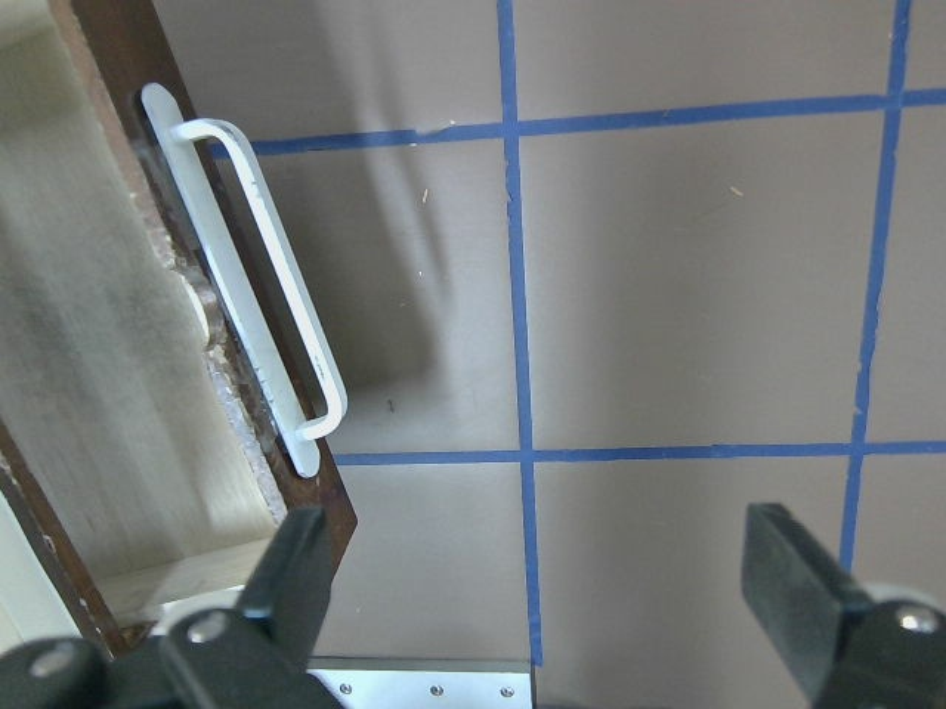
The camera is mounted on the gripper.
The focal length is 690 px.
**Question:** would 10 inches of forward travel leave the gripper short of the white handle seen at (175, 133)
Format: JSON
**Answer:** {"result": false}

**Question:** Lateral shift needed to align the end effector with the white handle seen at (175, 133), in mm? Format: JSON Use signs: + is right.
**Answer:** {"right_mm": -157}

